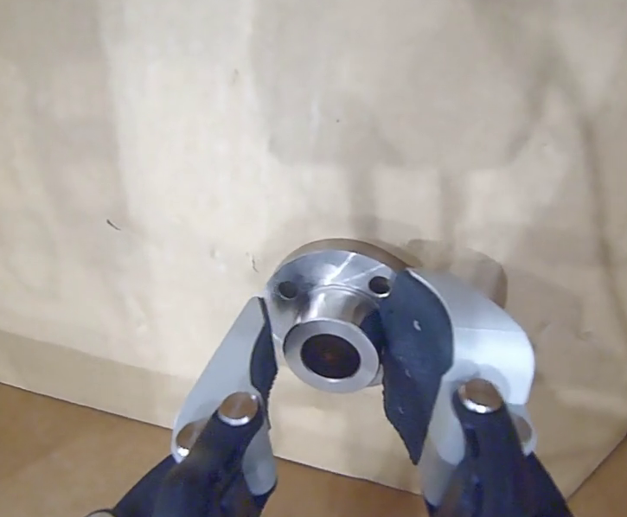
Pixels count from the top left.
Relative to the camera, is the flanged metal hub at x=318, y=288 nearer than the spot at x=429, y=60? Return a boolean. false
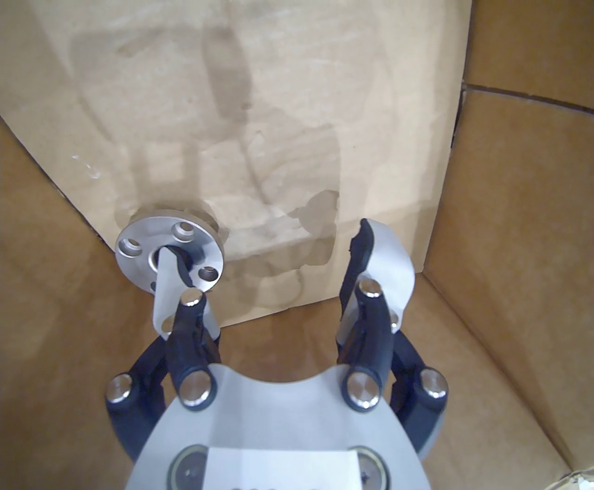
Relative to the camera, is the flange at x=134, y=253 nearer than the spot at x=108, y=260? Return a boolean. true
